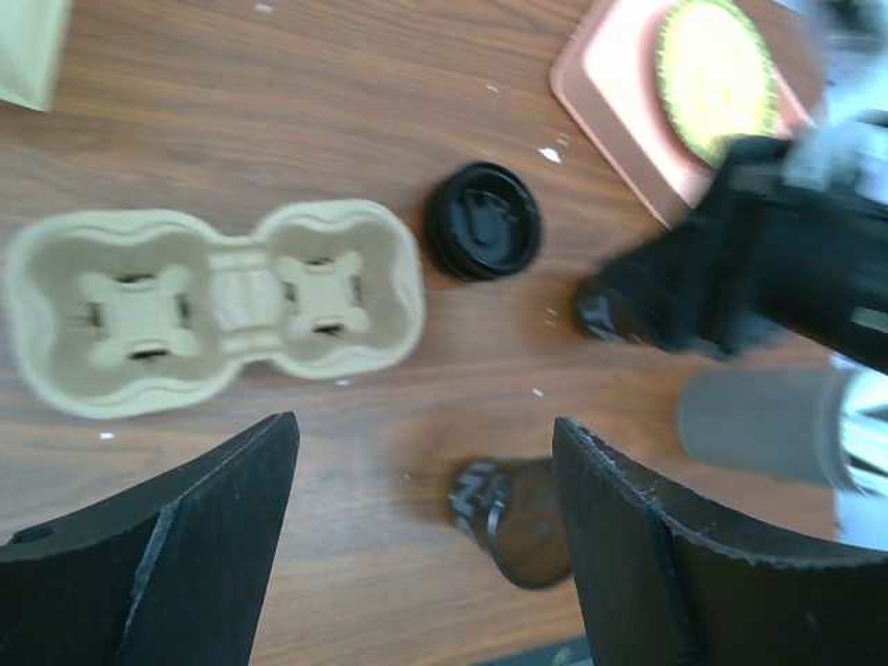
Question: Scanning the image right to left, which of the tan carrier at x=208, y=305 or the round black lid at x=483, y=240 would the arm reach last?
Answer: the tan carrier

Question: The gripper is over the round black lid at x=483, y=240 and must go to the tan carrier at x=208, y=305. Which way across the image should it move, left or right?
Answer: left

Question: Which of the grey cup at x=763, y=423 or the round black lid at x=483, y=240 leaves more empty space between itself and the top of the image?
Answer: the grey cup

Question: Which half of the picture (right or left) would you mask so that the grey cup at x=763, y=423 disappears?
Answer: right

